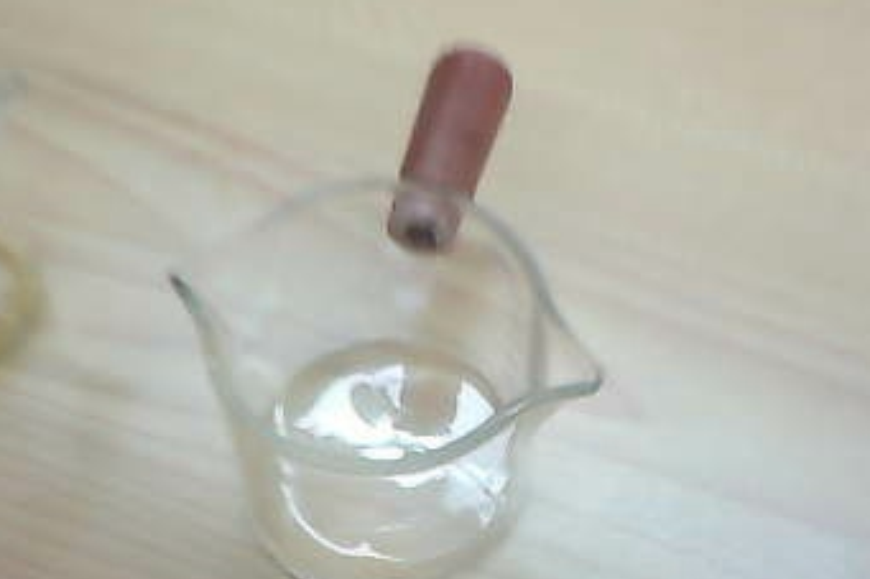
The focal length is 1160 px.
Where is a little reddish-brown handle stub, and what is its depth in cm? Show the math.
Location: (468, 87)
Opposite edges: (411, 135), (483, 162)
Size in pixels = √((483 - 411)² + (162 - 135)²) = 77 px
Real size ≈ 1.6 cm
Depth = focal length × real size / size in pixels = 1160 × 1.6 / 77 = 24.1 cm
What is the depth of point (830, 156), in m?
0.294
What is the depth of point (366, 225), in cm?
27.9
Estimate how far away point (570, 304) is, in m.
0.267
